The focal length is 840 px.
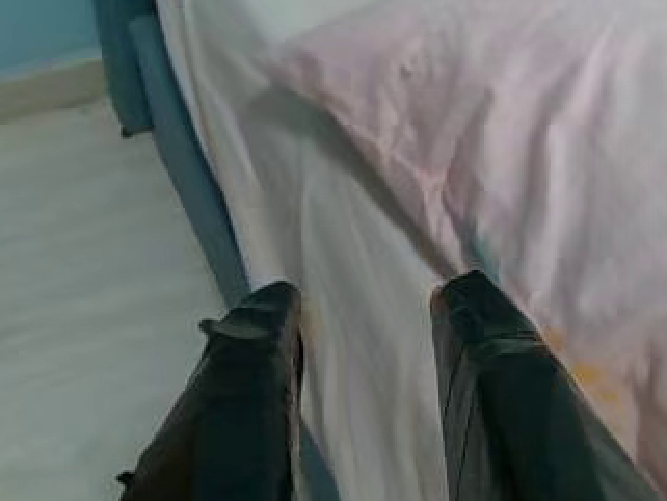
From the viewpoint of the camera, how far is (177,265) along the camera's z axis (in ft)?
2.940

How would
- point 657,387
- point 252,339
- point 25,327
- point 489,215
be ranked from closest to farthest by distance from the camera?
point 252,339
point 657,387
point 489,215
point 25,327

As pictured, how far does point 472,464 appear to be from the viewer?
78mm

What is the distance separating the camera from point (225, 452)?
0.231 ft

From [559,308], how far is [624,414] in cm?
4.4

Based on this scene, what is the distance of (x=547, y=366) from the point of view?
81 millimetres

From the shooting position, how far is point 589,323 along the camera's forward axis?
313mm

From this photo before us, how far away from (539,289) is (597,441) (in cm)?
25.8

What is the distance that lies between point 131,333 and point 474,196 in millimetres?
575

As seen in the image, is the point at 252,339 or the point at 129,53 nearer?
the point at 252,339

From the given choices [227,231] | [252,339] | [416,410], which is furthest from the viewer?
[227,231]

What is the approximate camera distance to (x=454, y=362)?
0.090m

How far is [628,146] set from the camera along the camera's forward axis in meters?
0.308

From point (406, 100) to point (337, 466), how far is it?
23.4 centimetres

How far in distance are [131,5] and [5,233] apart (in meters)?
0.287

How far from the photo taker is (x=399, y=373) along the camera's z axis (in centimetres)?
42.2

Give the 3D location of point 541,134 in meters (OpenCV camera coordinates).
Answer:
(0.079, -0.045, 0.328)

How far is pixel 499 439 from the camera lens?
7.3 centimetres

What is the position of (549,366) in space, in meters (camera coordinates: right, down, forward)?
(0.020, 0.011, 0.081)

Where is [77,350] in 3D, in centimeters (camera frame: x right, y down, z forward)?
(-25.7, 10.0, 83.8)

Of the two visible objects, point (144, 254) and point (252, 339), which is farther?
point (144, 254)

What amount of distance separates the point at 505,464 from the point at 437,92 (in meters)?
0.306

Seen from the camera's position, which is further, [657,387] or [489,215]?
[489,215]
